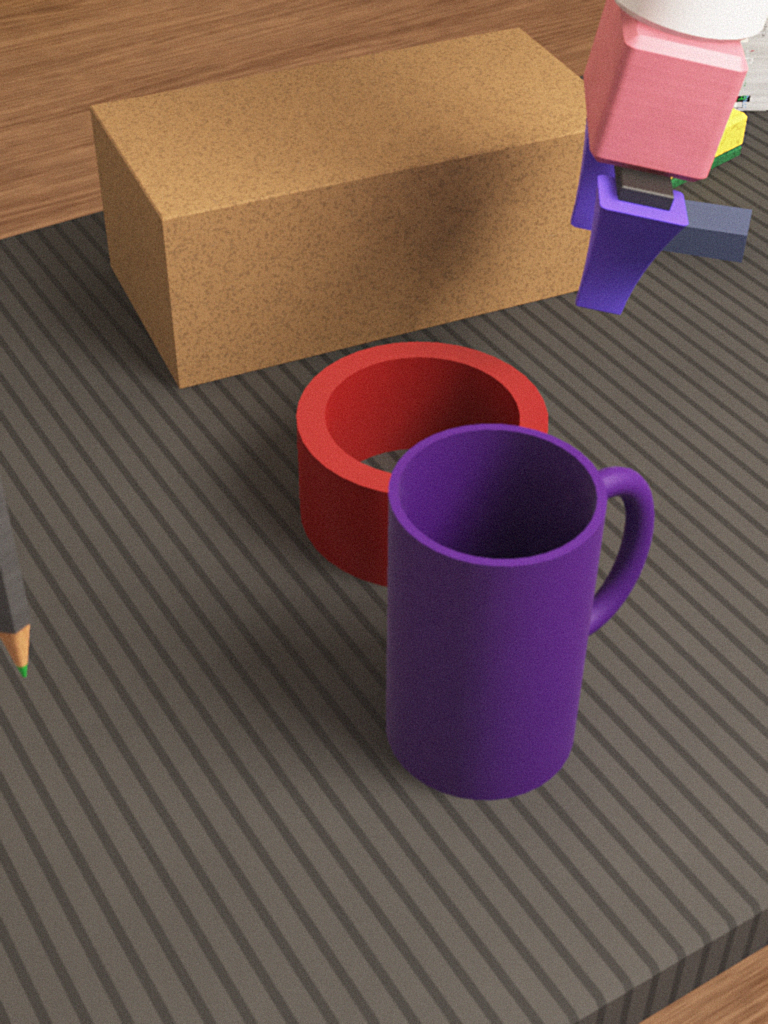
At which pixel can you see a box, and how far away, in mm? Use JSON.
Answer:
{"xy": [343, 200], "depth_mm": 640}

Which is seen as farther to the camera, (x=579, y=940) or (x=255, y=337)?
(x=255, y=337)

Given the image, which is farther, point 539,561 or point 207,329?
point 207,329

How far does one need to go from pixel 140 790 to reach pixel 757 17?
1.103 feet

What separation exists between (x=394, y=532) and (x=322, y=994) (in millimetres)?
140

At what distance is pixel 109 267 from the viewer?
0.744 meters

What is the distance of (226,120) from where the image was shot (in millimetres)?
675

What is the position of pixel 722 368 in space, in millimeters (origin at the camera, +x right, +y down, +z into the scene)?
(156, -66, 683)

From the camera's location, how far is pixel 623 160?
528 mm

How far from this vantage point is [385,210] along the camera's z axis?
0.653 m

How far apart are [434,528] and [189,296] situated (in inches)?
7.93

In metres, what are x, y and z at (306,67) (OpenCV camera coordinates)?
(-0.037, -0.215, 0.717)

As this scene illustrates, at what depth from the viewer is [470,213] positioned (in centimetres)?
67.3

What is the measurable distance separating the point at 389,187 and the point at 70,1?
2432mm

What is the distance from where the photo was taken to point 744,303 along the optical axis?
0.723 meters

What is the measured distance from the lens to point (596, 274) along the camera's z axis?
0.558 meters

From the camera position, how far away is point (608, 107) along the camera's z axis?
1.697 feet
